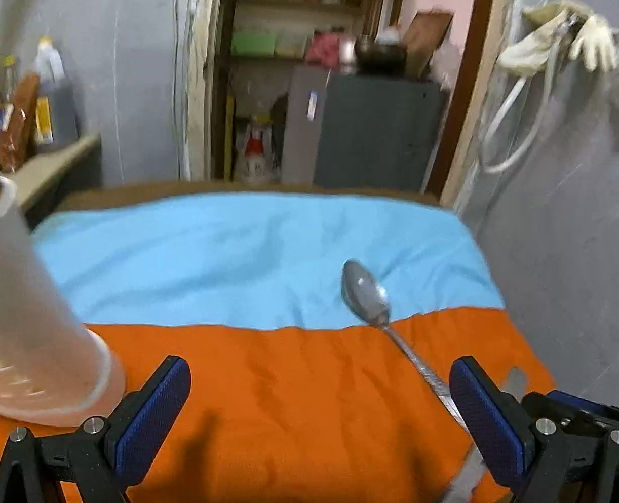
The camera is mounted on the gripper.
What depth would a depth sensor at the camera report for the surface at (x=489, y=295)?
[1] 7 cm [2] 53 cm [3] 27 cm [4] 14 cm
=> [3] 27 cm
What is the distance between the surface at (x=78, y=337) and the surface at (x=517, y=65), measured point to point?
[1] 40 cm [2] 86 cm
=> [2] 86 cm
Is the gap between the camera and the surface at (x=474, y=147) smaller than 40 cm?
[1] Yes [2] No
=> [2] No
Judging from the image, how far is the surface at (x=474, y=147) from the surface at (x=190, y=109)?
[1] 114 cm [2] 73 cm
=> [2] 73 cm
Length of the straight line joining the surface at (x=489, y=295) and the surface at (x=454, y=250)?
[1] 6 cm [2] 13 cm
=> [1] 6 cm
